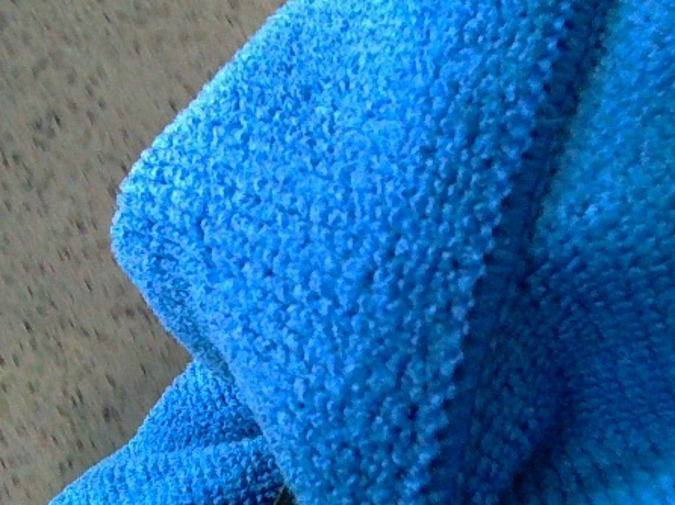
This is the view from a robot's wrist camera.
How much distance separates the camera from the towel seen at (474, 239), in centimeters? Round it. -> 6 cm
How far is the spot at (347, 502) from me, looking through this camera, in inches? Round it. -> 2 in
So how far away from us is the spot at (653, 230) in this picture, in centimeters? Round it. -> 6 cm
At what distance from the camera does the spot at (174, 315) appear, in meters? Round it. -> 0.08 m
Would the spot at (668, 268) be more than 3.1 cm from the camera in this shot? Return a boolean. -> True
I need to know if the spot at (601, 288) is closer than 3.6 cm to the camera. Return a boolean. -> False
